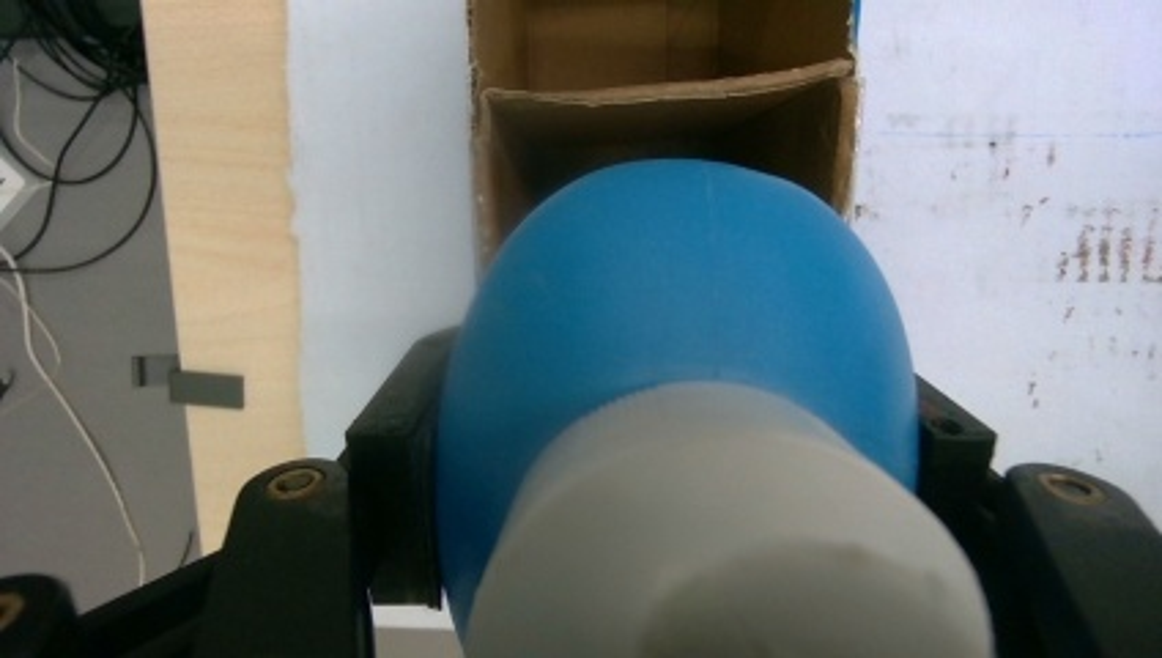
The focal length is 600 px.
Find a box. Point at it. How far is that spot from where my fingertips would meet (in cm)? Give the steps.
Where the fingertips would meet: pixel (632, 369), depth ≈ 11.4 cm
Box: pixel (650, 105), depth ≈ 16.9 cm
Ahead = object depth - fingertip depth = 16.9 - 11.4 = 5.5 cm
Right of the fingertips ≈ 1.0 cm
Down from the fingertips ≈ -7.1 cm
Total distance = √(ahead² + right² + down²) = √(5.5² + 1.0² + (-7.1)²) = 9.0 cm
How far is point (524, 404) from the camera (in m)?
0.081
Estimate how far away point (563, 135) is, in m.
0.236
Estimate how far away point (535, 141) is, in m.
0.257
